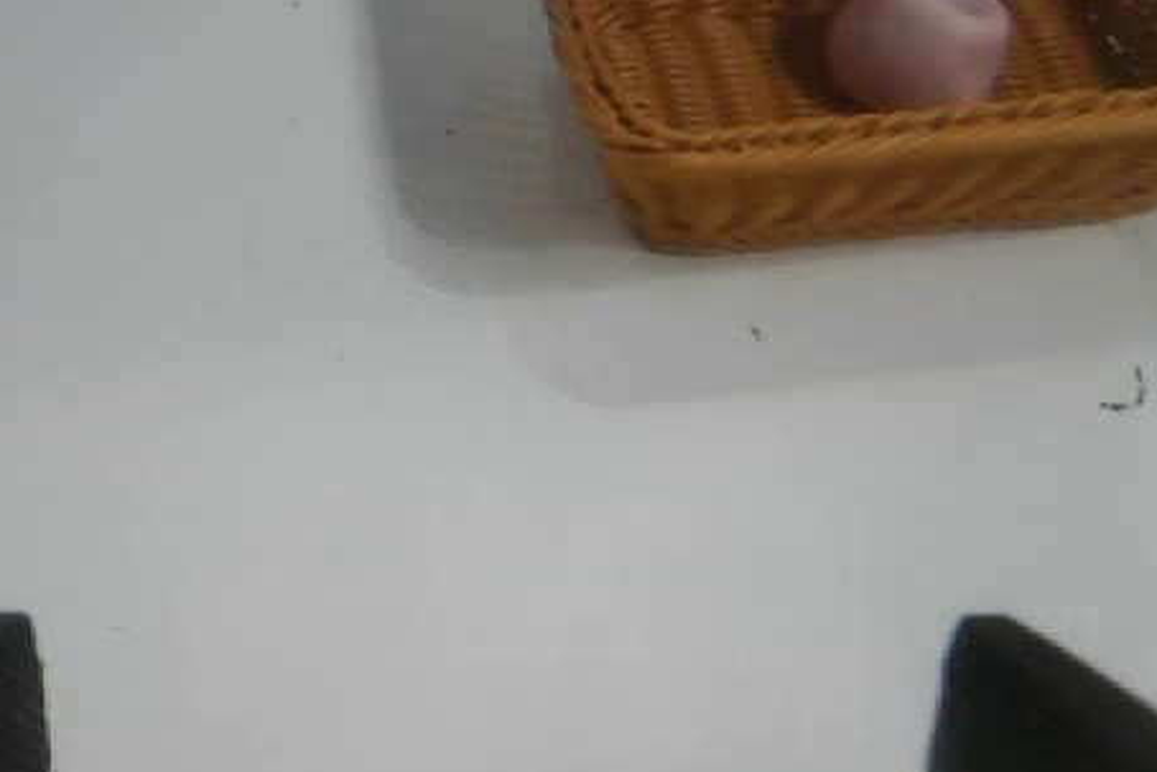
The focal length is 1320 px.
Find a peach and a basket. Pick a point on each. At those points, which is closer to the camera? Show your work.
Peach: at (916, 34), depth ≈ 44.7 cm
Basket: at (895, 128), depth ≈ 36.8 cm
Depths: 36.8 < 44.7
Closer: basket
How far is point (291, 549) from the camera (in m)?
0.371
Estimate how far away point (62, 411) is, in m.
0.397
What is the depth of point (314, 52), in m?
0.498
